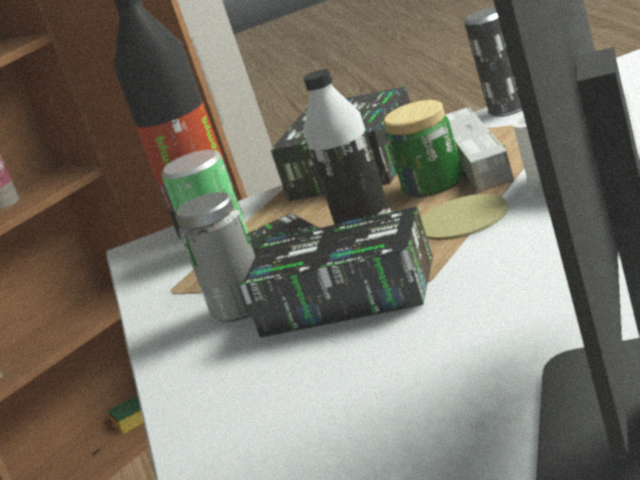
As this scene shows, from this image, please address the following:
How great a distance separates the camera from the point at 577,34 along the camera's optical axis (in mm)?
945

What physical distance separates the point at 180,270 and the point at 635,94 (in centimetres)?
60.3

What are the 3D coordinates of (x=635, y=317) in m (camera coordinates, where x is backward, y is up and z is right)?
(-0.898, -0.054, 0.220)

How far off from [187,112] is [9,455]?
1.248 m

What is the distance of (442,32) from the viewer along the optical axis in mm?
4867

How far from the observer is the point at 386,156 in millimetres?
1577

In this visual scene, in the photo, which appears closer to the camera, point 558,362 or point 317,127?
point 558,362

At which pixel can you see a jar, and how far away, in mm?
(217, 253), 1317 mm

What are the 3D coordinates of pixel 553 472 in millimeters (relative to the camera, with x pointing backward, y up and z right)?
(-923, -166, 167)

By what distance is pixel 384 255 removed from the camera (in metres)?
1.232

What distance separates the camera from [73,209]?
264.5cm

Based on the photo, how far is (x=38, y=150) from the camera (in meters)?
2.578

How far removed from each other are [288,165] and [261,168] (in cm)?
195.5

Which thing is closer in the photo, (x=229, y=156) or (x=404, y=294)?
(x=404, y=294)

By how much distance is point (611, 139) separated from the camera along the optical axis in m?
0.846

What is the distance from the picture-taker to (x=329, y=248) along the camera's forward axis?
128.9cm

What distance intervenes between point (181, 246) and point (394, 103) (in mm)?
323

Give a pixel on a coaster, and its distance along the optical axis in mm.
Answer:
[464,216], 1405 mm

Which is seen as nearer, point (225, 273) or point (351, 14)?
point (225, 273)
